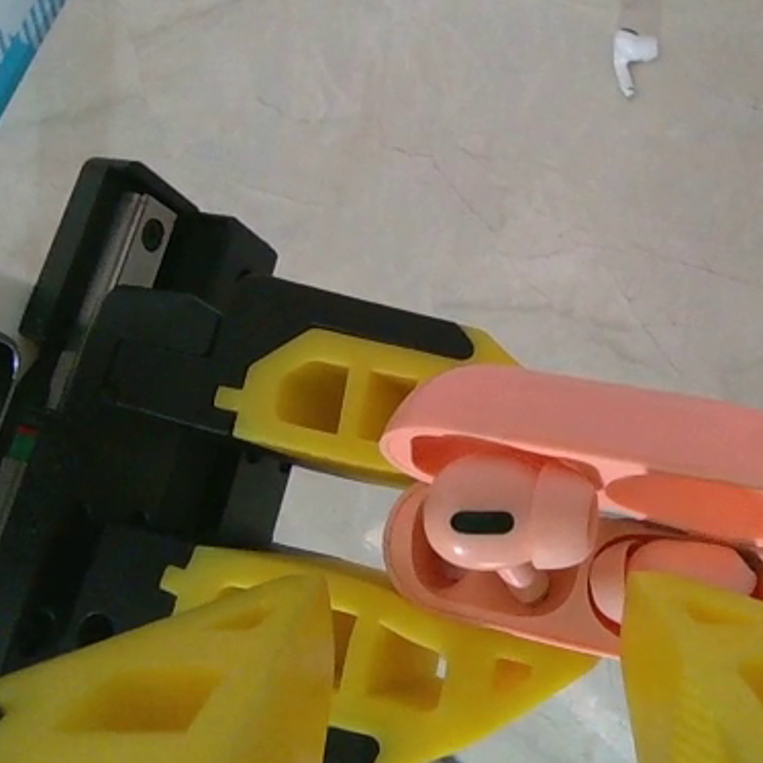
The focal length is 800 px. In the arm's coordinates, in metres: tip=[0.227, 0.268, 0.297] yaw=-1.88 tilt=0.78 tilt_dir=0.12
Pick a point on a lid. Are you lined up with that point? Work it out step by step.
Lid: pixel (635, 451)
Spot straight below the gripper: (525, 598)
Offset right in the image: about 0.020 m
Offset up in the image: about 0.018 m
Image right, in the arm's axes = (cos(yaw), sin(yaw)) = (cos(-1.88), sin(-1.88)) = (-0.304, -0.953)
Image up, in the arm's axes = (-sin(yaw), cos(yaw)) = (0.953, -0.304)
Move = offset right * image right + offset up * image up = 0.020 * (-0.304, -0.953) + 0.018 * (0.953, -0.304) = (0.011, -0.025) m
New position = tip + move = (0.227, 0.268) + (0.011, -0.025) = (0.238, 0.243) m
Length of the move = sqrt(0.011^2 + (-0.025)^2) = 0.027 m
Lined up (within 0.02 m)? 0.027 >= 0.02, so no
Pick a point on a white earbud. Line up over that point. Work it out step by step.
White earbud: pixel (631, 56)
Spot straight below the gripper: (525, 598)
Offset right in the image: about -0.023 m, ignoring height (the point only appears right of the landing spot because of the viewpoint)
Offset up in the image: about 0.231 m
Image right, in the arm's axes = (cos(yaw), sin(yaw)) = (cos(-1.88), sin(-1.88)) = (-0.304, -0.953)
Image up, in the arm's axes = (-sin(yaw), cos(yaw)) = (0.953, -0.304)
Move = offset right * image right + offset up * image up = -0.023 * (-0.304, -0.953) + 0.231 * (0.953, -0.304) = (0.227, -0.048) m
New position = tip + move = (0.227, 0.268) + (0.227, -0.048) = (0.454, 0.220) m
Length of the move = sqrt(0.227^2 + (-0.048)^2) = 0.232 m
Lined up to begin with (within 0.02 m)? 0.232 >= 0.02, so no
